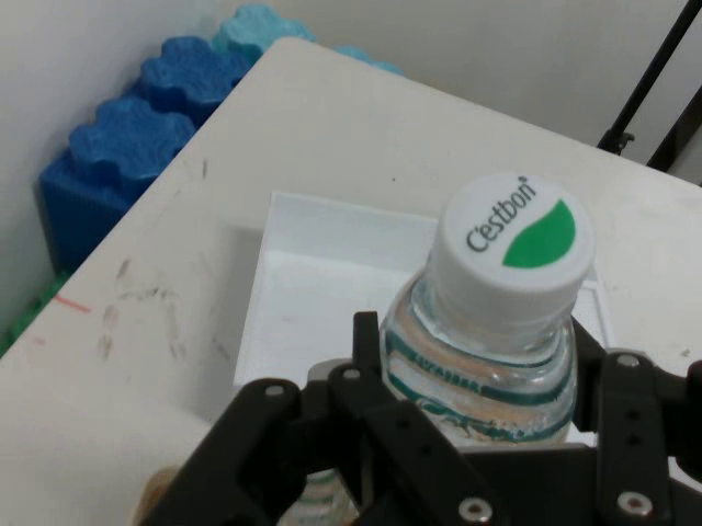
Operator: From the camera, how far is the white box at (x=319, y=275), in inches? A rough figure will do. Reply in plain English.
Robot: The white box at (x=319, y=275) is at a depth of 25 inches.
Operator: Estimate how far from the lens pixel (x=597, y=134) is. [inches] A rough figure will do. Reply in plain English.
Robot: The distance between the camera and pixel (x=597, y=134) comes out to 49 inches.
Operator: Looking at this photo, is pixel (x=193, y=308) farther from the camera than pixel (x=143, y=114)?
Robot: No
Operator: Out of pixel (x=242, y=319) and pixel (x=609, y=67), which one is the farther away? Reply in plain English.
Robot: In this photo, of pixel (x=242, y=319) and pixel (x=609, y=67), the more distant one is pixel (x=609, y=67).
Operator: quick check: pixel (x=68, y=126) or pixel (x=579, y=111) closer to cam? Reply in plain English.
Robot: In the depth comparison of pixel (x=68, y=126) and pixel (x=579, y=111), the closer one is pixel (x=68, y=126).
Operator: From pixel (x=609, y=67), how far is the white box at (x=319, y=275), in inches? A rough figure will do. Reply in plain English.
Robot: The vector from pixel (x=609, y=67) to the white box at (x=319, y=275) has a length of 30 inches.
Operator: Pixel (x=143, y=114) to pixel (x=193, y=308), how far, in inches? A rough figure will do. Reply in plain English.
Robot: The 3D distance between pixel (x=143, y=114) and pixel (x=193, y=308) comes to 12 inches.
